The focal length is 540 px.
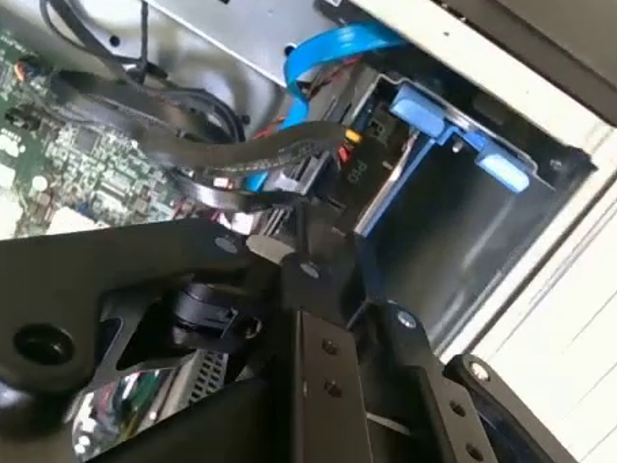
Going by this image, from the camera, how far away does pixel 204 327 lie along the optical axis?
0.106m

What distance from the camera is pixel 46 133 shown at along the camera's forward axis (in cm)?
31.2

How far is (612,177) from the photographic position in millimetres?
158

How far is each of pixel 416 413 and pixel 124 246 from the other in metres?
0.059

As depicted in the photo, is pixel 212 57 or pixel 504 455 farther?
pixel 212 57

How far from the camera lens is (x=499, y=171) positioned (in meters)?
0.167

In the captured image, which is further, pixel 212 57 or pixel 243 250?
pixel 212 57

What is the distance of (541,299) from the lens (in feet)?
1.154

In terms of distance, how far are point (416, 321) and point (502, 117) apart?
76 millimetres

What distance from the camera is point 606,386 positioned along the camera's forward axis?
37.1 centimetres

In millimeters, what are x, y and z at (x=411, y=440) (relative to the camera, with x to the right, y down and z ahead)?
(17, 36, 89)

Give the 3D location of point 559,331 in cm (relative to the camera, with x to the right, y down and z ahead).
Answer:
(17.0, 6.8, 35.9)

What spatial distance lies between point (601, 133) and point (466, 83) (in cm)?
4.1

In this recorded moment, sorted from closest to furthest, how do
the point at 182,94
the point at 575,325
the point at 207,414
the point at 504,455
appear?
1. the point at 207,414
2. the point at 504,455
3. the point at 182,94
4. the point at 575,325

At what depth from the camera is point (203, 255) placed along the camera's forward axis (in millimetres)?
105

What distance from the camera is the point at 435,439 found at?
0.083m

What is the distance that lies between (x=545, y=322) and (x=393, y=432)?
1.001ft

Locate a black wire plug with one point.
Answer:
(314, 179)
